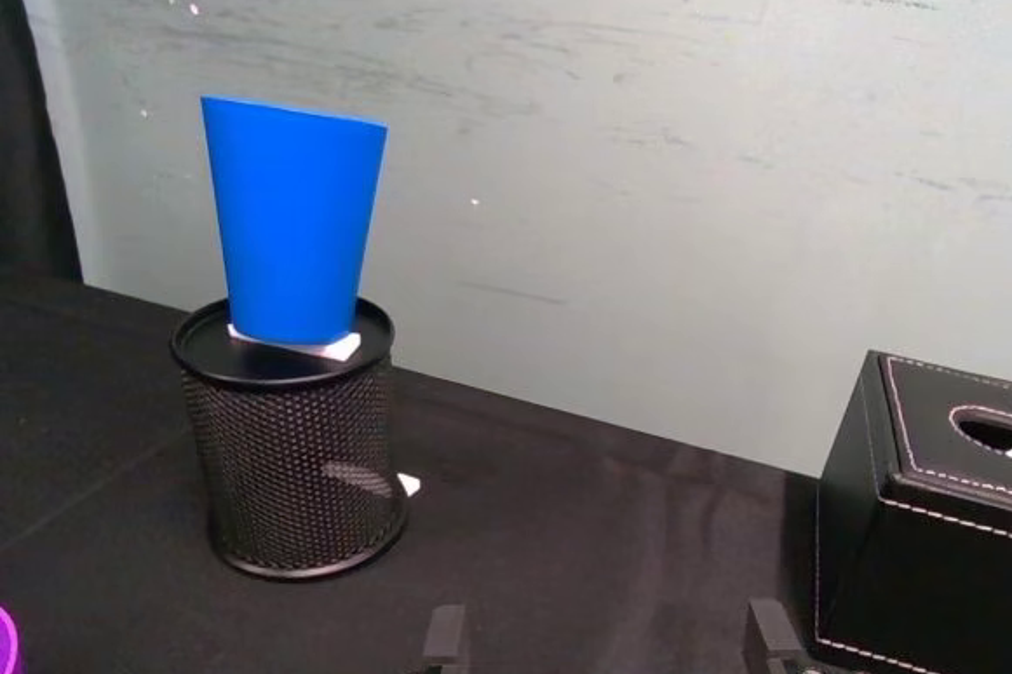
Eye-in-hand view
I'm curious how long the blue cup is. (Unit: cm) Approx. 8.0 centimetres.
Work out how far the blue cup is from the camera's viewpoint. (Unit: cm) Approx. 22.3 centimetres.
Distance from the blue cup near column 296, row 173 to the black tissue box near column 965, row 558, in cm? Approx. 26.7 centimetres.
